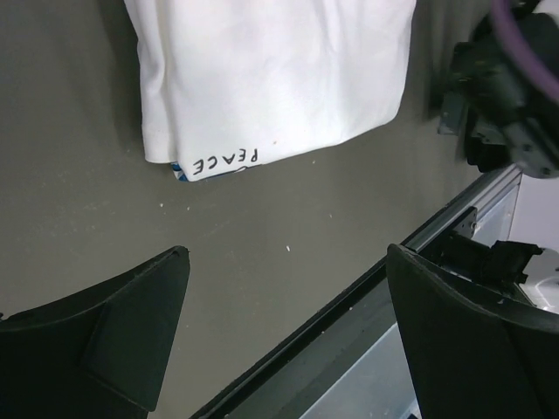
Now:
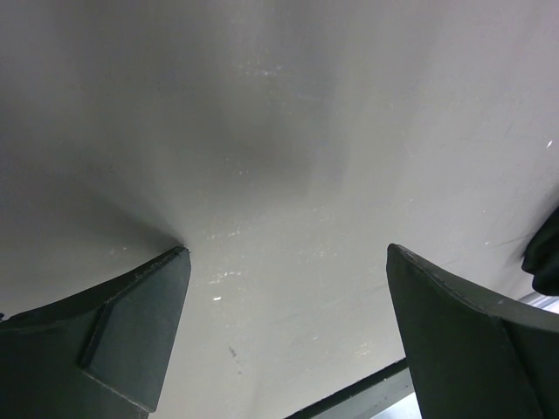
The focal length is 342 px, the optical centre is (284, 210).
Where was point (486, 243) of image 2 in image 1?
[312, 162]
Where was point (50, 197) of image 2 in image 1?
out of view
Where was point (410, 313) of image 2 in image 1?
on the gripper
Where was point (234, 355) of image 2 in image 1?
hidden
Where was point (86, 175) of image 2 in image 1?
out of view
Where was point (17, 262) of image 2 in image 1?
out of view
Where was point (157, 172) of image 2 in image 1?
out of view
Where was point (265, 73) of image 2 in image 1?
out of view
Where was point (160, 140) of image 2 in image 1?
out of view
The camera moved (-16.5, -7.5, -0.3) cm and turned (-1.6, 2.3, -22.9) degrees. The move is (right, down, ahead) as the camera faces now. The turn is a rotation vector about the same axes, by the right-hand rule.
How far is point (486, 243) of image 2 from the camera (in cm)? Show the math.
In image 1: (312, 162)
Lens distortion: small
Without the rotation = (312, 162) rotated by (1.6, -2.3, 22.9) degrees = (317, 165)
Parallax in x = 317 − 486 = -169 px
Pixels from centre = 317 − 284 = 33 px
Depth = (focal length × move right − pixels from centre × move ahead) / parallax = (342 × (-16.5) − 33 × (-0.3)) / (-169) = (-5643 − (-9.9)) / (-169) = -5633.1 / (-169) = 33.3 cm
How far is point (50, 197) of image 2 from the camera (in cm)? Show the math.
In image 1: out of view, so can't triangulate
Depth by eye ≈ 11.0 cm
